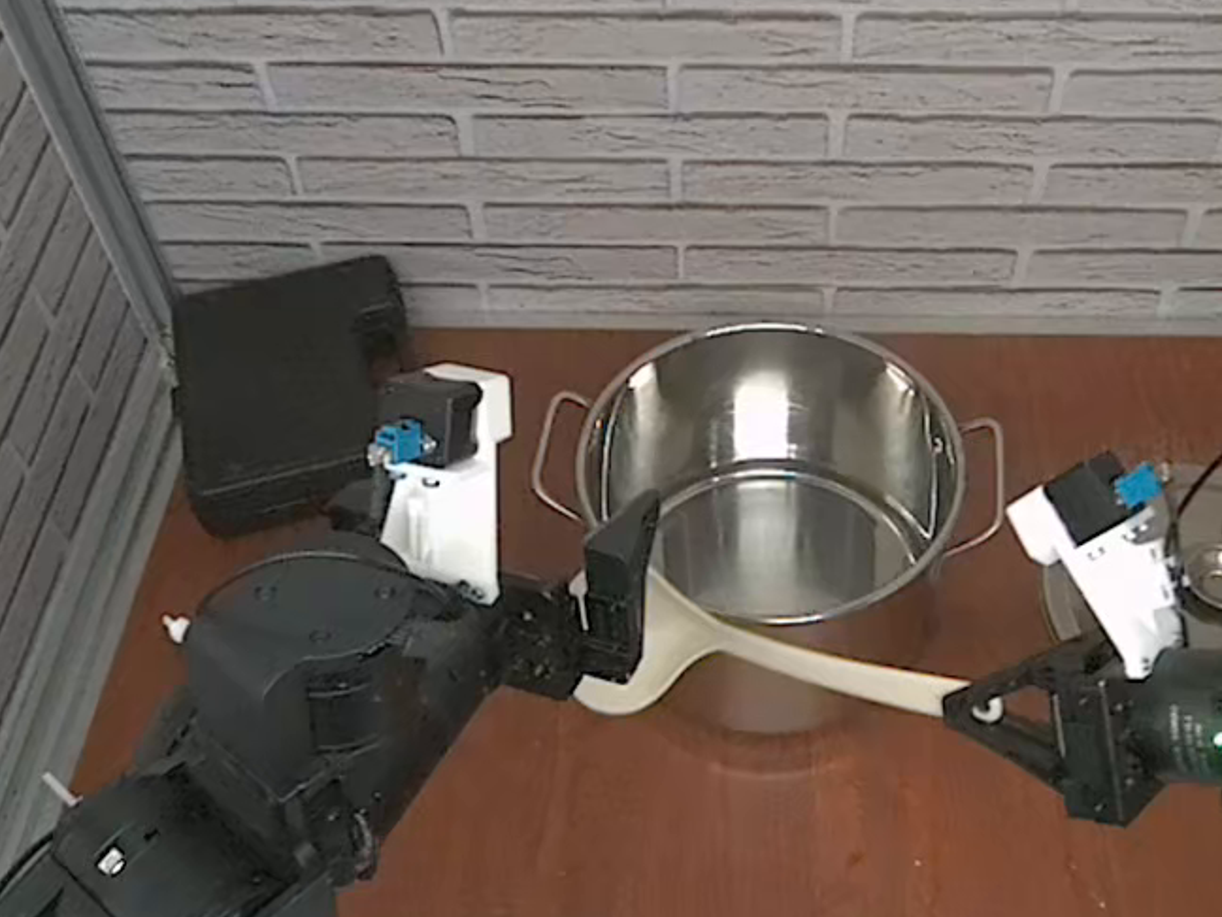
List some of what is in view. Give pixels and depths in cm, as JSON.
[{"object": "black plastic tool case", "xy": [266, 351], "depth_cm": 113.4}]
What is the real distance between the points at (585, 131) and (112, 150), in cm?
38.3
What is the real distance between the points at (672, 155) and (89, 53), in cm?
45.4
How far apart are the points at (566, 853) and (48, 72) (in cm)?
69.8
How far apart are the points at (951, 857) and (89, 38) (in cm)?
87.4
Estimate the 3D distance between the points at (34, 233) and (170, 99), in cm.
15.2
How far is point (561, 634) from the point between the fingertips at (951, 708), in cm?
20.1
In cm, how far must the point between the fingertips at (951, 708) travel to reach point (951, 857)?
30.8
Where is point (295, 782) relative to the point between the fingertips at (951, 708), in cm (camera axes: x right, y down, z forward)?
-24.8, -1.0, -19.0
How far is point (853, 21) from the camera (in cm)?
103.9
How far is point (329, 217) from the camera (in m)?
1.188
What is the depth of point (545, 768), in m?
0.967
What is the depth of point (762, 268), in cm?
121.2
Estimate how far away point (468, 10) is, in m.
1.031
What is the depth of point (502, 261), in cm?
122.6
